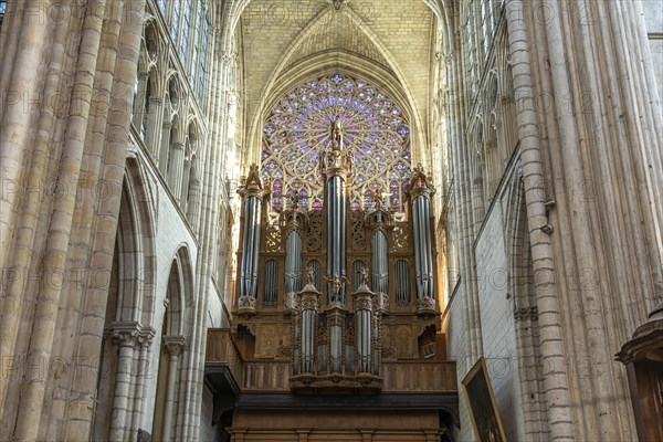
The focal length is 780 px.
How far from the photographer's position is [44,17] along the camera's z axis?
10.4 metres

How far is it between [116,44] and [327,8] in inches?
674

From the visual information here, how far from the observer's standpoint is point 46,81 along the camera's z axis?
33.3ft

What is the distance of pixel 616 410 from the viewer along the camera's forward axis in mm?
9633

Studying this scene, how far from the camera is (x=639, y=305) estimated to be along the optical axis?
972 centimetres

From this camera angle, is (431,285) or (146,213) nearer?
(146,213)

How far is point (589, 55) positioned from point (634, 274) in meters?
3.31

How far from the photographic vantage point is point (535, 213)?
1132cm

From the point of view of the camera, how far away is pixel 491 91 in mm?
17062

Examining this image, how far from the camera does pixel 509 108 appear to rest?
15367 mm

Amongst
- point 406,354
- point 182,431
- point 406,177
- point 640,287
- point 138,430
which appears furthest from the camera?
point 406,177

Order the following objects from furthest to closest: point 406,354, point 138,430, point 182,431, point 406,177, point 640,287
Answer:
1. point 406,177
2. point 406,354
3. point 182,431
4. point 138,430
5. point 640,287

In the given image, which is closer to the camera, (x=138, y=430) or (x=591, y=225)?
(x=591, y=225)

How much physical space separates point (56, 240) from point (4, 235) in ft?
1.99

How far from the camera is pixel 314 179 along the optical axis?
2775 cm

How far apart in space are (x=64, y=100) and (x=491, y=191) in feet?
31.8

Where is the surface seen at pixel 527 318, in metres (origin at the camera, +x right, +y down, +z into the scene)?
(3.48, 1.73, 13.91)

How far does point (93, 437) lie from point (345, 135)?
1738cm

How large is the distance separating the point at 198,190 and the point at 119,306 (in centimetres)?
548

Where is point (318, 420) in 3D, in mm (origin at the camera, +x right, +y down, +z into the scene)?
(-341, 5358, 21078)

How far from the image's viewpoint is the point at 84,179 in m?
10.3

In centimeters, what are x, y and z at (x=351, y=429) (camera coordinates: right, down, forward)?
(55, 557, 2098)

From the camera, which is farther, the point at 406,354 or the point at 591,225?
the point at 406,354
